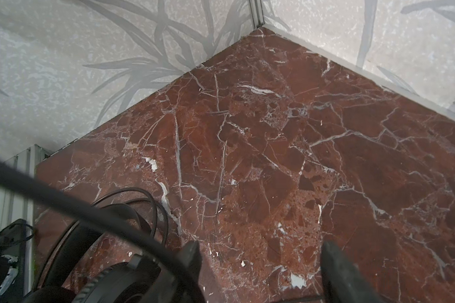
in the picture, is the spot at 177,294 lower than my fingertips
Yes.
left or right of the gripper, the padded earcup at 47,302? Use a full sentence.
To center on the padded earcup at 47,302, the arm must translate left.
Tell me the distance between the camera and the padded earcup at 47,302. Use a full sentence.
The photo places the padded earcup at 47,302 at a depth of 268 millimeters.
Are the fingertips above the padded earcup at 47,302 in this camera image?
Yes.
